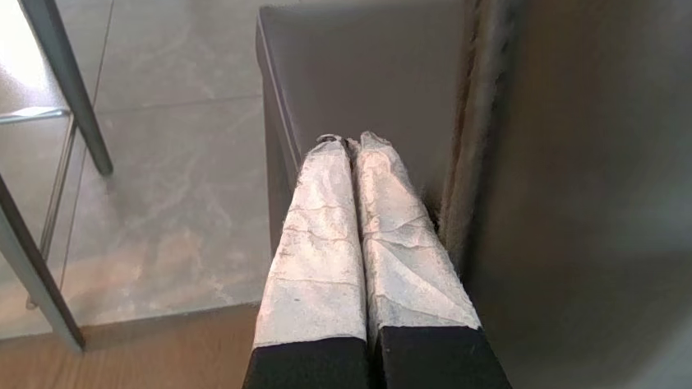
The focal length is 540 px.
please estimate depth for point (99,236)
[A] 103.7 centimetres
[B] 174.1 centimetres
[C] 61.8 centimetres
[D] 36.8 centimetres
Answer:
[A] 103.7 centimetres
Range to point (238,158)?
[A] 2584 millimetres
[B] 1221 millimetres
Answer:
[B] 1221 millimetres
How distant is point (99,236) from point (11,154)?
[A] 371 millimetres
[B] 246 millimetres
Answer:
[A] 371 millimetres
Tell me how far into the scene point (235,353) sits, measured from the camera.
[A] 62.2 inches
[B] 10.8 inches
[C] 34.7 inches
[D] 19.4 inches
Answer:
[C] 34.7 inches
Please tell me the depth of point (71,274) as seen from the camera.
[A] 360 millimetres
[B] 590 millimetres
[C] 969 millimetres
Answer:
[C] 969 millimetres
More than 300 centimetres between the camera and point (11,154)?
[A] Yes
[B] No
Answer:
[B] No
